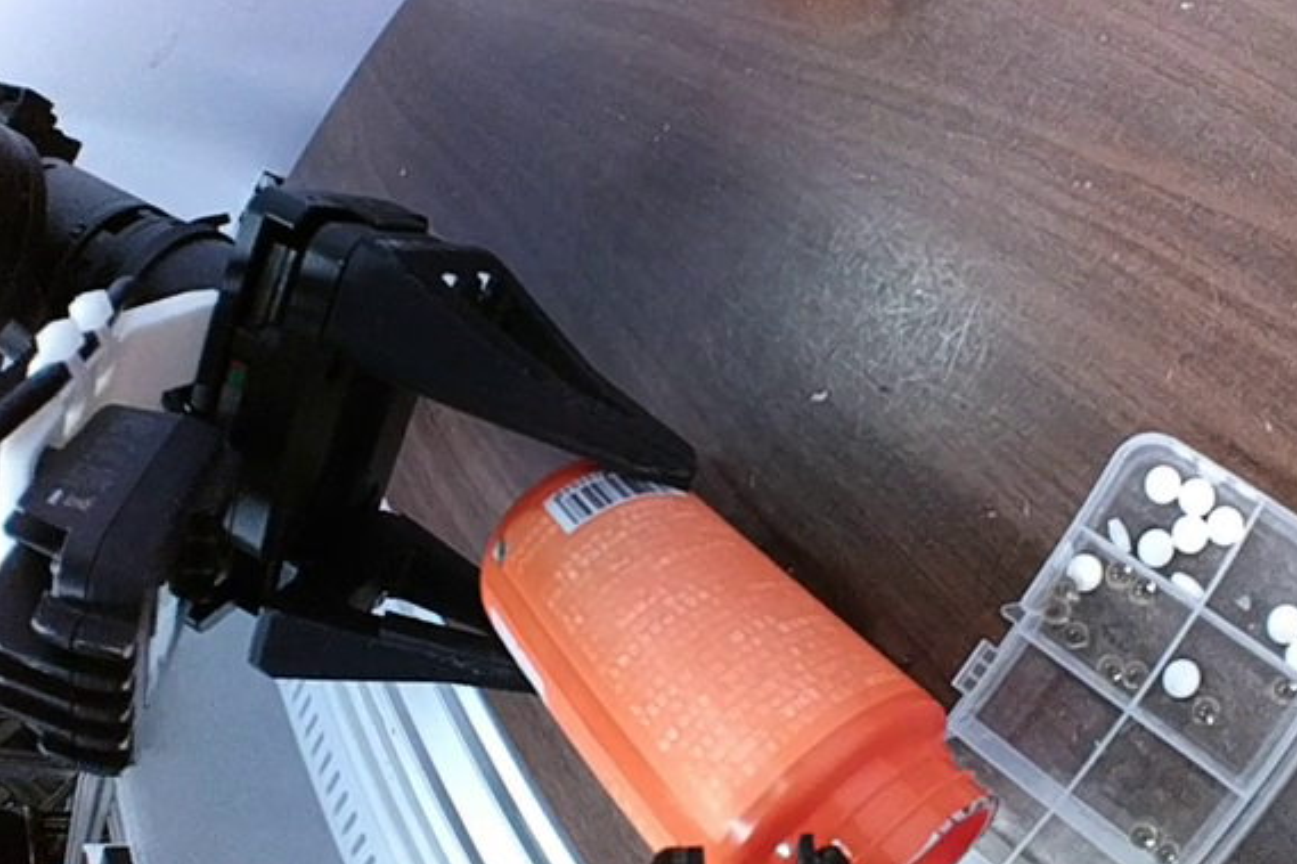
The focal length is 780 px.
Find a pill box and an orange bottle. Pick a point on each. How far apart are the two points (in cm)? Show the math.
Pill box: at (1106, 771), depth: about 14.5 cm
Orange bottle: at (703, 698), depth: about 11.4 cm
Gap in the image plane: about 9.0 cm
Depth gap = 14.5 - 11.4 = 3.1 cm
Distance = sqrt(gap in the image plane^2 + depth gap^2) = sqrt(9.0^2 + 3.1^2) = 9.5 cm
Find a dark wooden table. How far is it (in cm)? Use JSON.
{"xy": [908, 197], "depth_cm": 20.9}
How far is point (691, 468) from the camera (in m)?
0.161
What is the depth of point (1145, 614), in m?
0.149
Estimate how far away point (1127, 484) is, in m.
0.156
